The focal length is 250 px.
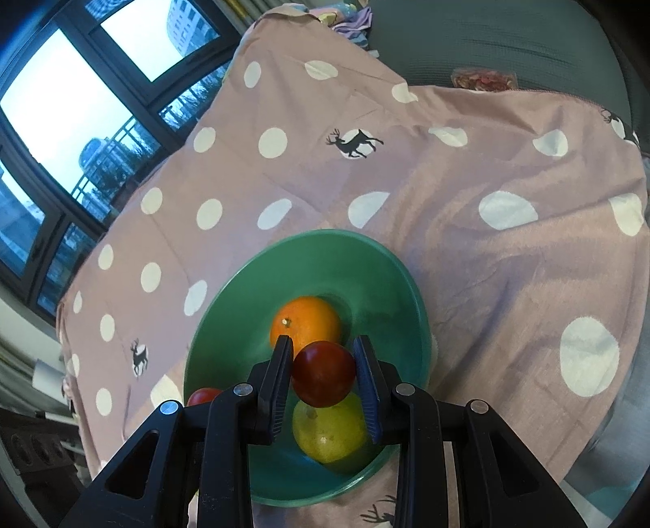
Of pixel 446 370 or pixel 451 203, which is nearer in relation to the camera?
pixel 446 370

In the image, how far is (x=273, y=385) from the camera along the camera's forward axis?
0.266 feet

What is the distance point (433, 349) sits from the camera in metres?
0.175

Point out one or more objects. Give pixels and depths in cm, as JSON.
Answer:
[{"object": "yellow-green fruit", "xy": [329, 431], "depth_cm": 13.0}, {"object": "green bowl", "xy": [325, 260], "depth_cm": 21.4}]

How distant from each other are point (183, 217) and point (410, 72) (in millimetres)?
588

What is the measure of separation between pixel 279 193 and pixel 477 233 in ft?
1.085

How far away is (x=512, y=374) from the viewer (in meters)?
0.131

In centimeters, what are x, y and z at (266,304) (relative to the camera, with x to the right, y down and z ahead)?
(-5.7, 2.7, 24.6)

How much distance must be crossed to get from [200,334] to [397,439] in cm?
20.2

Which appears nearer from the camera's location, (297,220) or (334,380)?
(334,380)

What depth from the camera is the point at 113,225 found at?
484 mm

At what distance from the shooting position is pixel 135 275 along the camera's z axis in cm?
46.7

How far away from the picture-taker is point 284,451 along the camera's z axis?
0.171 m

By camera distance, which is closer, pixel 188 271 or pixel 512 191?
pixel 512 191

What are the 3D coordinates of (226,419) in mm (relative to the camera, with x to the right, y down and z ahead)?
(-28, 41, 61)

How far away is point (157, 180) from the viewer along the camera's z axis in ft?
1.598

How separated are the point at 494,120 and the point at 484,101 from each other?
0.038 meters

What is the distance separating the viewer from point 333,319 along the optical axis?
7.80 inches
